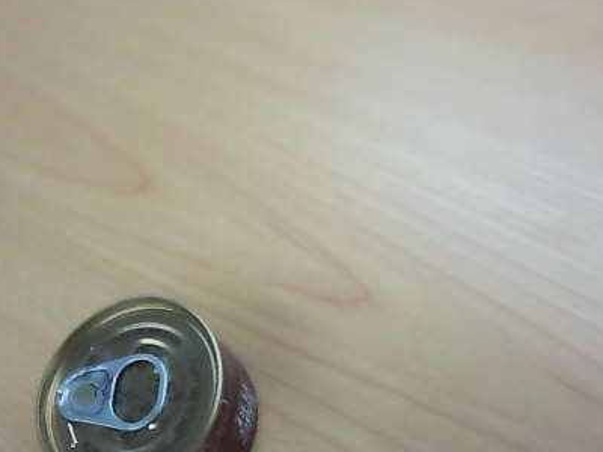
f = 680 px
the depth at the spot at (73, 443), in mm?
185 mm

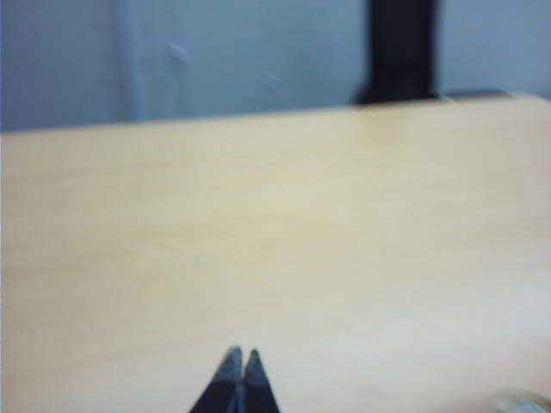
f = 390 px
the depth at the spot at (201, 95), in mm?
1969 mm

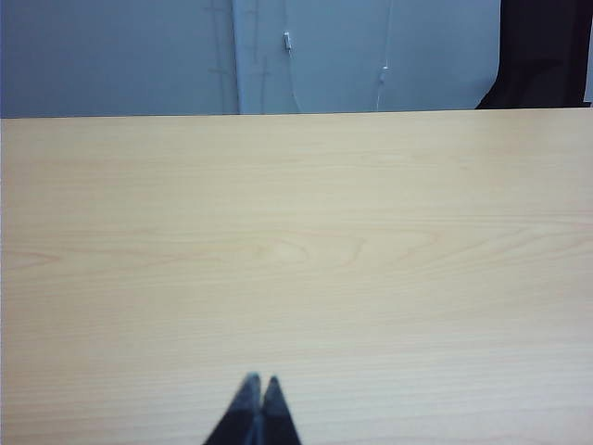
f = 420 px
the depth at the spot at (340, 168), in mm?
539 mm

